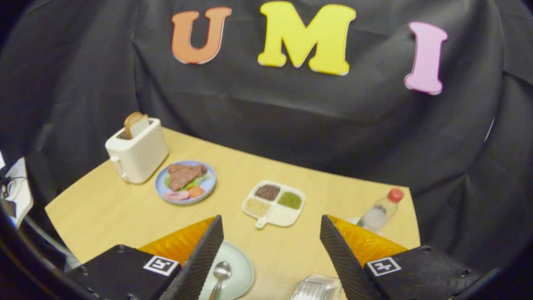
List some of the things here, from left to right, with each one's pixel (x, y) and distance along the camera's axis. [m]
white toaster: [135, 159], 0.462 m
bread slice: [137, 121], 0.487 m
orange letter: [182, 49], 0.713 m
brown steak: [182, 175], 0.550 m
blue plate: [208, 182], 0.561 m
white divided tray: [266, 209], 0.499 m
dark brown object: [268, 192], 0.569 m
yellow letter: [328, 30], 0.570 m
bottle with red cap: [374, 219], 0.326 m

